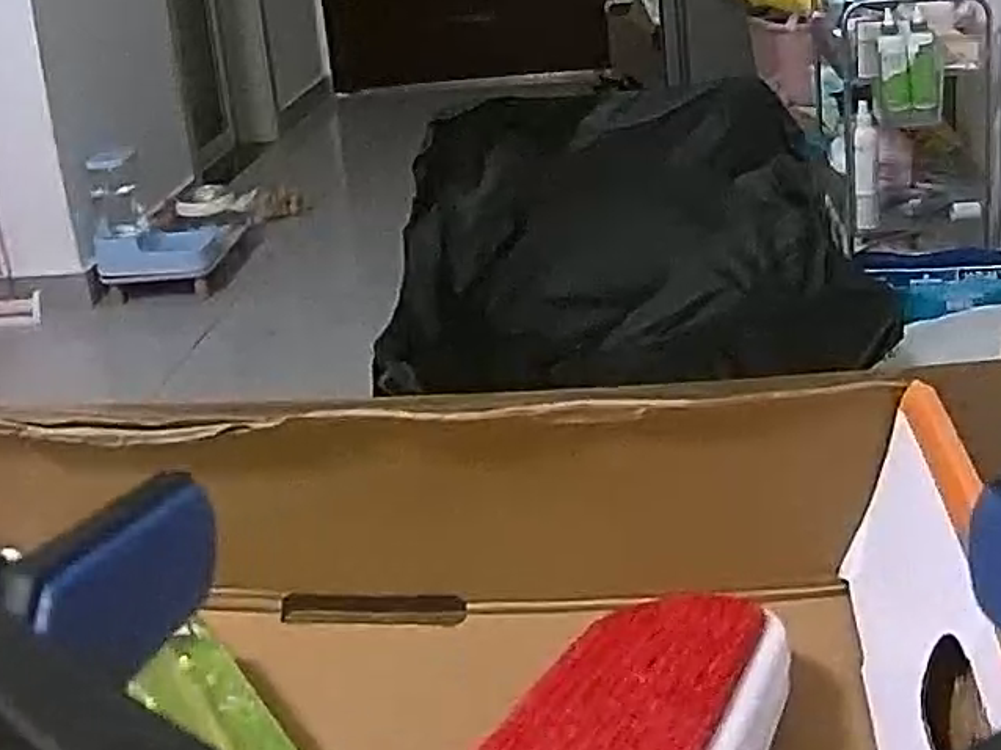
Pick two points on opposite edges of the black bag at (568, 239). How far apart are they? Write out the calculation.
True span ≈ 51.3 cm
Endpoints: (404, 251), (832, 221)
Span in the image = sqrt((832 - 404)^2 + (251 - 221)^2) = 429 px
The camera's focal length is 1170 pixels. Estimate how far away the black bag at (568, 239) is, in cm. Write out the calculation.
Depth = focal length * true span / span in the image = 1170 * 51.3 / 429 = 139.9 cm
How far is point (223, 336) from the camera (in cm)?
244.9
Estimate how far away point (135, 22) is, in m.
3.050
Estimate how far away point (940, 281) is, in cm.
172.2
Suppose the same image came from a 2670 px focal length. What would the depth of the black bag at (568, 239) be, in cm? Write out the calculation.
Depth = focal length * true span / span in the image = 2670 * 51.3 / 429 = 319.3 cm
